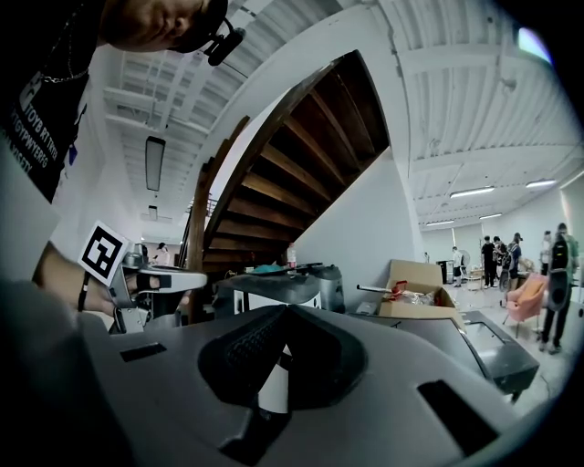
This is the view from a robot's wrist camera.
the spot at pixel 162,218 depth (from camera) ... 3.4 m
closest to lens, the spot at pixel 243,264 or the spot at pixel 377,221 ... the spot at pixel 377,221
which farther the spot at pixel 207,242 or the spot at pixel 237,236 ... the spot at pixel 237,236
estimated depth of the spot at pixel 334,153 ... 1.3 m
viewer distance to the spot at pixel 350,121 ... 1.0 m
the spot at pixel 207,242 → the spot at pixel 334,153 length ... 1.6 m
